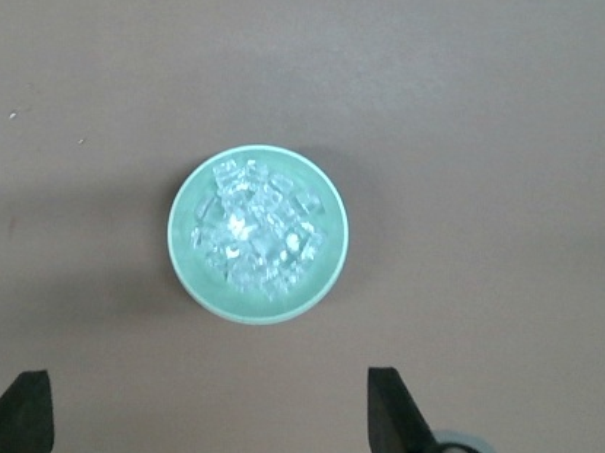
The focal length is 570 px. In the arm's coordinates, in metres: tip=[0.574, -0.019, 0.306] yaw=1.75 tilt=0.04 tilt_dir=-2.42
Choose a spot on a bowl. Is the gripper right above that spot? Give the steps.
Bowl: pixel (258, 239)
Going straight down, the gripper lands at: (237, 224)
Error right in the picture ≈ 0.016 m
Error up in the picture ≈ -0.013 m
Picture right, in the arm's axes = (cos(yaw), sin(yaw)) = (cos(1.75), sin(1.75)) = (-0.178, 0.984)
Picture up, in the arm's axes = (-sin(yaw), cos(yaw)) = (-0.984, -0.178)
Move = error right × picture right + error up × picture up = 0.016 × (-0.178, 0.984) + (-0.013) × (-0.984, -0.178) = (0.010, 0.018) m
New position = tip + move = (0.574, -0.019) + (0.010, 0.018) = (0.584, -0.001) m
Length of the move = √(0.010² + 0.018²) = 0.021 m
Lined up (within 0.02 m)? 0.021 ≥ 0.02, so no
